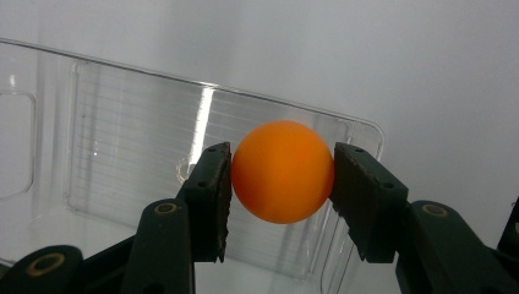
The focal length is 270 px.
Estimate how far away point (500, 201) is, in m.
0.204
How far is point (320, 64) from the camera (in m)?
0.209
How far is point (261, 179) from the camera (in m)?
0.085
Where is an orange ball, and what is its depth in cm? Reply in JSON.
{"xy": [282, 168], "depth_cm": 8.3}
